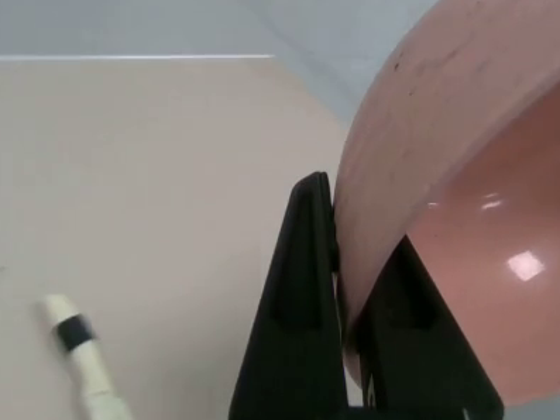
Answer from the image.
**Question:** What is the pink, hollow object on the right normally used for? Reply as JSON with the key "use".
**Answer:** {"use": "holding food or drink"}

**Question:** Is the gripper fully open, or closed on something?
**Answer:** Closed on something

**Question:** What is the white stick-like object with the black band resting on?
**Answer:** A pale beige surface

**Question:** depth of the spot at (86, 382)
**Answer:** I'd estimate 327 millimeters.

